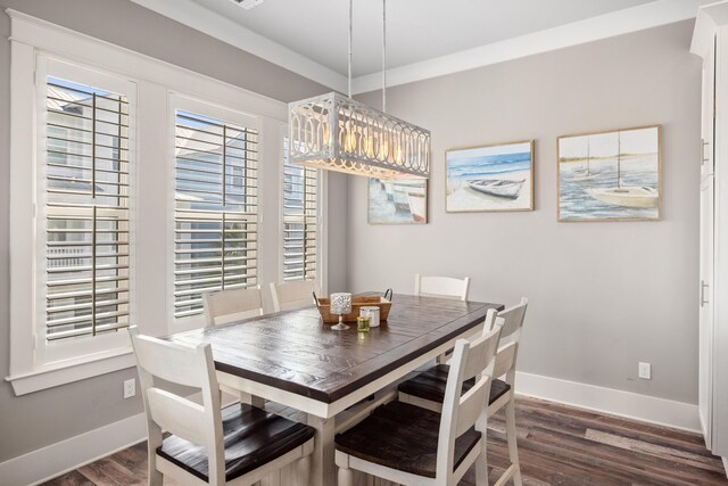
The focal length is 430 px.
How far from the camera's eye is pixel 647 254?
291 cm

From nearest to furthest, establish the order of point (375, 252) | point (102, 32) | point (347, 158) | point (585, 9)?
point (347, 158) → point (102, 32) → point (585, 9) → point (375, 252)

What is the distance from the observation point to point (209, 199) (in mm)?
2977

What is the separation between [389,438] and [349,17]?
8.27 feet

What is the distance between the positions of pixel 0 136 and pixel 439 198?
3.00 m

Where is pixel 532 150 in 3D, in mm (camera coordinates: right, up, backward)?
(1314, 717, -3318)

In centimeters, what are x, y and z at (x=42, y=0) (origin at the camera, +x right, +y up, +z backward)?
(-165, 125, -219)

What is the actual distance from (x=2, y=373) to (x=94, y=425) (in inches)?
22.6

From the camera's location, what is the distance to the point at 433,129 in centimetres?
383

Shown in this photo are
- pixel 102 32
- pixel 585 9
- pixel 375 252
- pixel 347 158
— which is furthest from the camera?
pixel 375 252

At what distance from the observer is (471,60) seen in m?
3.59

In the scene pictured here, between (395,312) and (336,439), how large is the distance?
102 centimetres

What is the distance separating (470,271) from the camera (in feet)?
11.9

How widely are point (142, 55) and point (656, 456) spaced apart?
384cm

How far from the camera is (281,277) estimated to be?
11.7 feet

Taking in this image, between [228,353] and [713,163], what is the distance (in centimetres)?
257

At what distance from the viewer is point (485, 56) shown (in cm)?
352

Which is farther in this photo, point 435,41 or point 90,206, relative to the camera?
point 435,41

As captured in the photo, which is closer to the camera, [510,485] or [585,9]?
[510,485]

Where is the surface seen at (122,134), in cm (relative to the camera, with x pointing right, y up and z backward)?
(-142, 64, -251)

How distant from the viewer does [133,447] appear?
2545mm

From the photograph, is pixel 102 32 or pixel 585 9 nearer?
pixel 102 32

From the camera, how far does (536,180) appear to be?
3324mm
